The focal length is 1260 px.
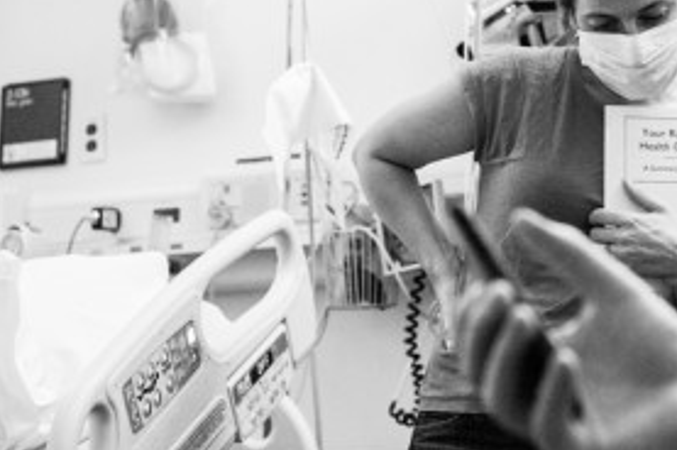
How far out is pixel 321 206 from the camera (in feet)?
10.1

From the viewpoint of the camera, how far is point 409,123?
198 centimetres

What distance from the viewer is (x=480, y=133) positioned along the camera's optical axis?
196 centimetres

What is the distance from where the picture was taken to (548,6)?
2.75 meters

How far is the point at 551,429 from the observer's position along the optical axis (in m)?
0.70

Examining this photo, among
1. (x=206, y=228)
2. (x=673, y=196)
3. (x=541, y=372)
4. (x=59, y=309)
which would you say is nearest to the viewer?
(x=541, y=372)

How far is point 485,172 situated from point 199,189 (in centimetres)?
163

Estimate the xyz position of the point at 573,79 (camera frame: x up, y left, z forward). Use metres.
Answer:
(0.22, -0.36, 1.92)

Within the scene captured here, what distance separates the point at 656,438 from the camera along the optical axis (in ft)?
2.36

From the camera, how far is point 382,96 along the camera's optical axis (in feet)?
11.0

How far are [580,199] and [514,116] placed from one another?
178mm

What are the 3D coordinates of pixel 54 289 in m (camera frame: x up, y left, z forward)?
(-0.13, 0.57, 2.68)

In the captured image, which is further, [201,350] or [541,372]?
[201,350]

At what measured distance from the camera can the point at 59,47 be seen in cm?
385

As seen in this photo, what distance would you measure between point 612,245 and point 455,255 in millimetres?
298

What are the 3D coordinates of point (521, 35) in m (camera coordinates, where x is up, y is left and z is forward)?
(0.43, -0.42, 2.84)

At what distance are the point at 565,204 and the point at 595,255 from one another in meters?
1.07

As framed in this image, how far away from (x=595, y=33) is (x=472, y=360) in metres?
1.26

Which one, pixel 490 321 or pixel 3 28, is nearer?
pixel 490 321

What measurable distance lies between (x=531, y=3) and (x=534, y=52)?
81 centimetres

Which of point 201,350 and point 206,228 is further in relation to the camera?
point 206,228

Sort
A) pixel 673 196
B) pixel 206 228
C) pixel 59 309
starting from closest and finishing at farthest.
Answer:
pixel 673 196 → pixel 59 309 → pixel 206 228

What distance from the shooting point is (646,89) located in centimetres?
188
